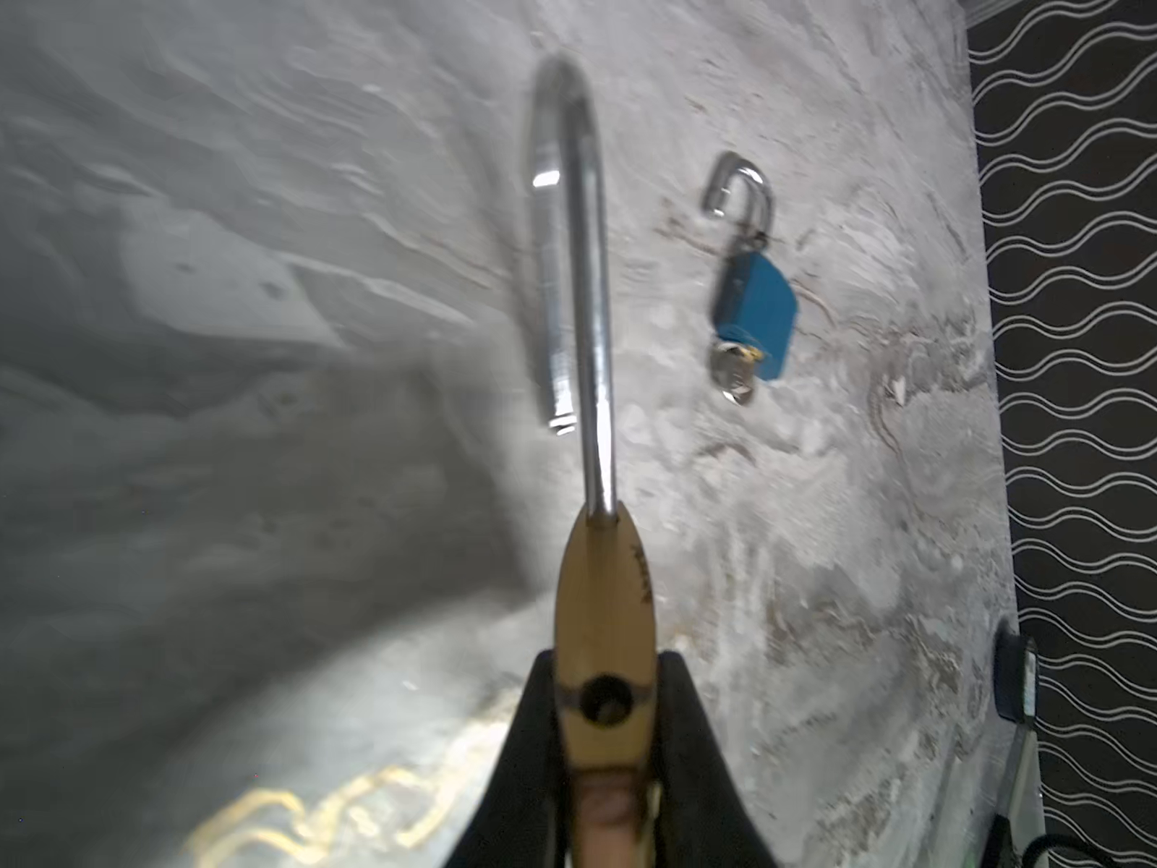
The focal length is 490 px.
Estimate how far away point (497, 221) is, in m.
0.13
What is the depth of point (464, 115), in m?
0.12
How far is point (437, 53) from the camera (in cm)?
12.0
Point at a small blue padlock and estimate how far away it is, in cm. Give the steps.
Position in the image: (756, 302)
Edge pixels: (745, 159), (756, 378)
Span in the image = sqrt((756 - 745)^2 + (378 - 159)^2) = 219 px
Physical span: about 8.7 cm
Distance from the camera = focal length * physical span / span in the image = 490 * 8.7 / 219 = 19.5 cm
